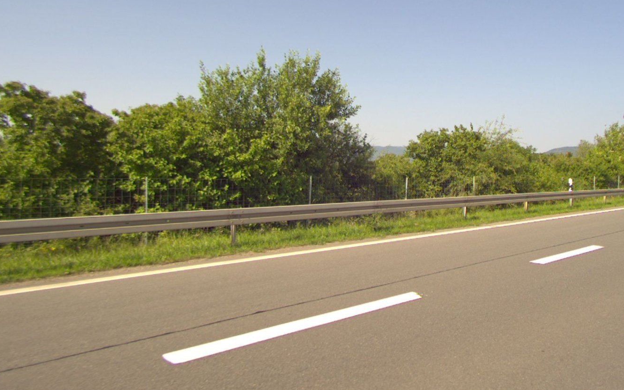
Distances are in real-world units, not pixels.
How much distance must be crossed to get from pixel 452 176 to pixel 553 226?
6.29m

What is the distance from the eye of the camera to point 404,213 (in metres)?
15.2

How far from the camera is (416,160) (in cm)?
2037

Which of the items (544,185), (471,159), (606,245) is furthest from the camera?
(544,185)

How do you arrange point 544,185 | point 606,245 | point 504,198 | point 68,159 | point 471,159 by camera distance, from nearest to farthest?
1. point 606,245
2. point 68,159
3. point 504,198
4. point 471,159
5. point 544,185

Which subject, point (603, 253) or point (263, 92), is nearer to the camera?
point (603, 253)

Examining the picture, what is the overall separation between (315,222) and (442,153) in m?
9.36

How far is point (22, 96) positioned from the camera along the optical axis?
10.4 meters

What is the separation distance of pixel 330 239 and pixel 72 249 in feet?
16.5

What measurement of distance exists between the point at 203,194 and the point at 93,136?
2.87 meters

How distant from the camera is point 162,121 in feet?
39.1

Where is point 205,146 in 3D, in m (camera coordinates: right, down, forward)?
(-2.56, -1.15, 11.63)

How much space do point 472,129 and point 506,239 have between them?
12.5 m

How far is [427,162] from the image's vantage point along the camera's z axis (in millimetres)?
20652

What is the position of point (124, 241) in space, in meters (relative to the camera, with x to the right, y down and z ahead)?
(-3.83, 0.89, 10.08)

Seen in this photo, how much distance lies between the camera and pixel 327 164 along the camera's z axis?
1582cm

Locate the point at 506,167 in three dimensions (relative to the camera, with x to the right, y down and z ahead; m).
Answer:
(8.04, -1.09, 18.61)

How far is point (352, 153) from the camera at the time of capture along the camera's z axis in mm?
15538

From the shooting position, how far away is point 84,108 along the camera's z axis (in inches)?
449

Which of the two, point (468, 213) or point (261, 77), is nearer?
point (261, 77)

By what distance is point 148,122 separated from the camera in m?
11.9

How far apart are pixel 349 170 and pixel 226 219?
719 cm

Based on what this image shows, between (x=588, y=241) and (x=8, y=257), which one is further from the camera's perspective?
(x=588, y=241)
